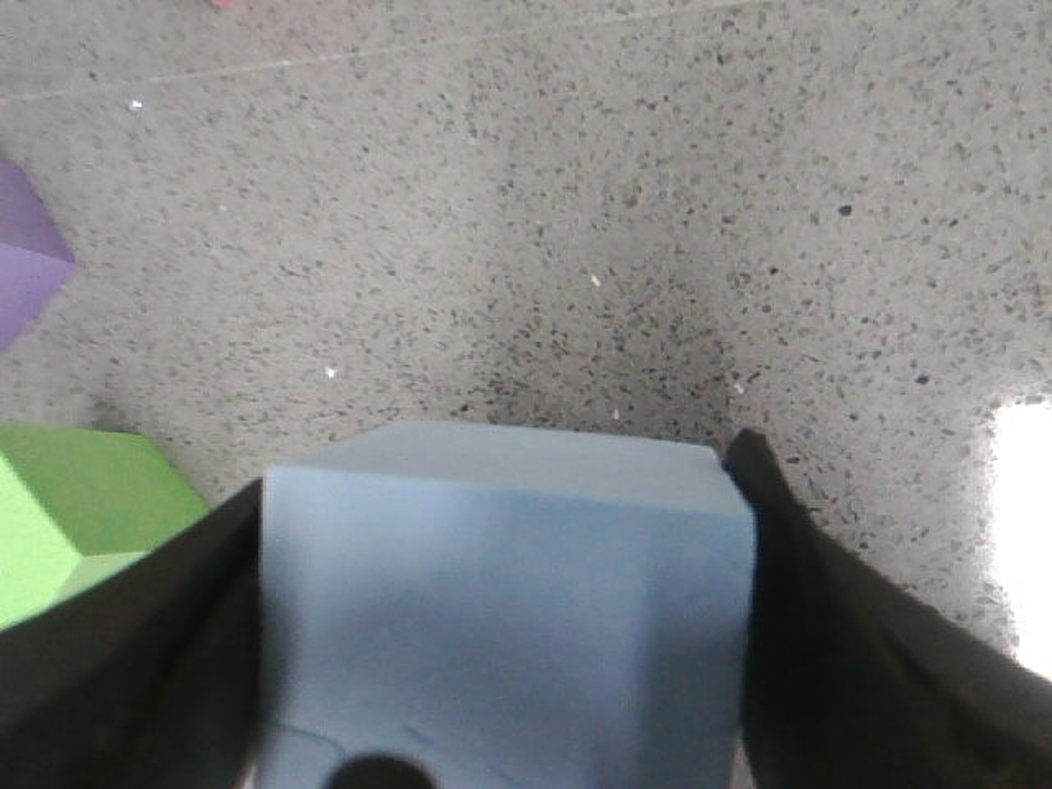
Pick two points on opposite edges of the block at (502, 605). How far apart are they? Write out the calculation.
Real span: about 5.5 cm
Endpoints: (263, 605), (748, 605)
Span in the image = 748 - 263 = 485 px
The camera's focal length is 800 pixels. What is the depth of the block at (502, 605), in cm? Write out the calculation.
Distance = focal length * real span / span in the image = 800 * 5.5 / 485 = 9.1 cm
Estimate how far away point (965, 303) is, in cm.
19.7
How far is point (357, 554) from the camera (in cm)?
9.3
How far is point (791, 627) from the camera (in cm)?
9.2
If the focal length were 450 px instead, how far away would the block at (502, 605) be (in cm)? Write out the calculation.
Distance = focal length * real span / span in the image = 450 * 5.5 / 485 = 5.1 cm
